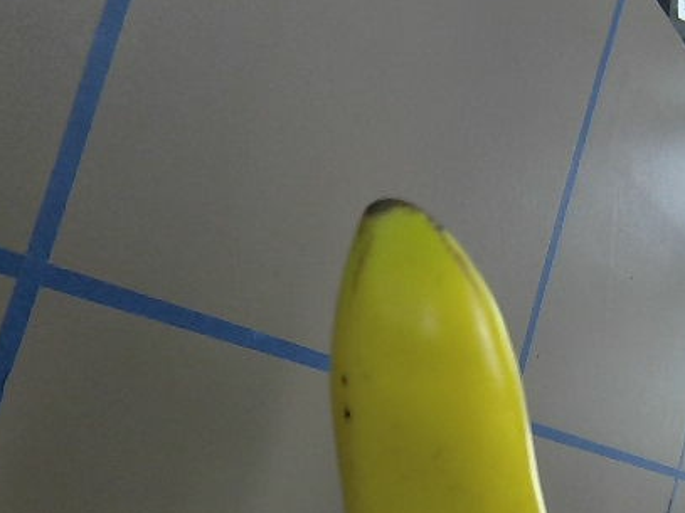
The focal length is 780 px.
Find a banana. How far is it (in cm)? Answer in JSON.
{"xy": [435, 446], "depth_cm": 13.4}
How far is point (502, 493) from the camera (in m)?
0.136
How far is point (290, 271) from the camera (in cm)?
42.5
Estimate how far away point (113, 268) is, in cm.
34.9
